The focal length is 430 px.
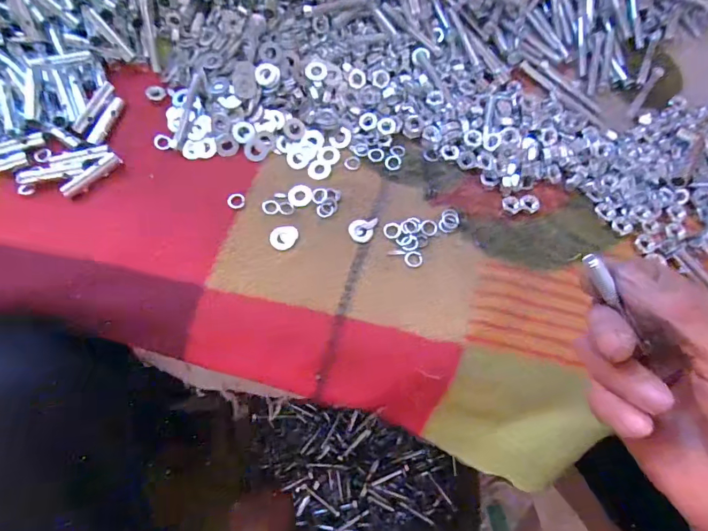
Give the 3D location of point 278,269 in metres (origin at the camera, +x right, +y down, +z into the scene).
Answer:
(-0.051, 0.003, 0.287)

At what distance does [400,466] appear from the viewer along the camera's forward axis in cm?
54.8

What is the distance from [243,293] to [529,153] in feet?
0.737

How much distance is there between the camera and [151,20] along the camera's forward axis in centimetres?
33.7

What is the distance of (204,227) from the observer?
0.296 meters

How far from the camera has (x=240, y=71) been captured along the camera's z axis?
0.316m

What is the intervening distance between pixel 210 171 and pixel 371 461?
423mm

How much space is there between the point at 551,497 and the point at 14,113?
0.787 meters

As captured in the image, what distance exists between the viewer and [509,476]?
0.289 metres

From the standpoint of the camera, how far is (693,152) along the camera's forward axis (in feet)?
1.006

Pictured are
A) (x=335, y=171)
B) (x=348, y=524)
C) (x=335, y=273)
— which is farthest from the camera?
(x=348, y=524)

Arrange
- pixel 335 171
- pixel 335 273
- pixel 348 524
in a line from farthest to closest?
pixel 348 524, pixel 335 171, pixel 335 273

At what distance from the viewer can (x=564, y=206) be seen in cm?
30.7

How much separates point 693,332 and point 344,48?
291 mm

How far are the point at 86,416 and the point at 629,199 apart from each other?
18.05 inches

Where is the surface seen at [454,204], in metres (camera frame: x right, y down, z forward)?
(0.071, -0.043, 0.303)

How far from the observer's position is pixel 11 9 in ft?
1.062

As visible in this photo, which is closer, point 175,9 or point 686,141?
point 686,141

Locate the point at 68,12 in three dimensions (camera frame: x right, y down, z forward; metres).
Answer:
(-0.226, -0.200, 0.338)

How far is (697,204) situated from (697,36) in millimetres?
165

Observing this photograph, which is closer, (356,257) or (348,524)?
(356,257)

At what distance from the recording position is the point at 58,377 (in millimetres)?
346

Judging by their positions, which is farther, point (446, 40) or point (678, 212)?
point (446, 40)
